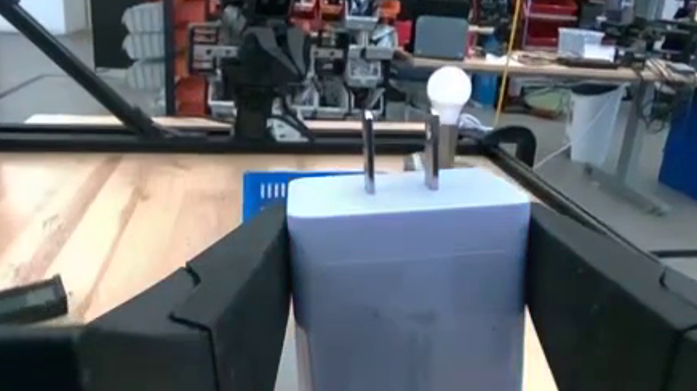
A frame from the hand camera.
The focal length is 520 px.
The z-distance from the camera to the charger plug @ (410, 276) is 9.4 centimeters.
